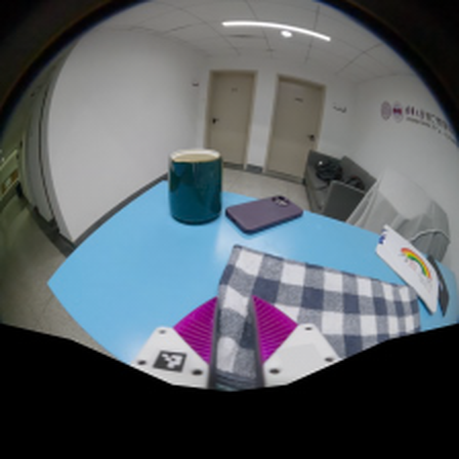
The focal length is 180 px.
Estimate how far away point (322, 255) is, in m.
0.28
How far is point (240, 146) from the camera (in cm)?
340.9
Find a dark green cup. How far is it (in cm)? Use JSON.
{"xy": [195, 175], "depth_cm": 27.3}
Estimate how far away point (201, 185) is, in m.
0.28
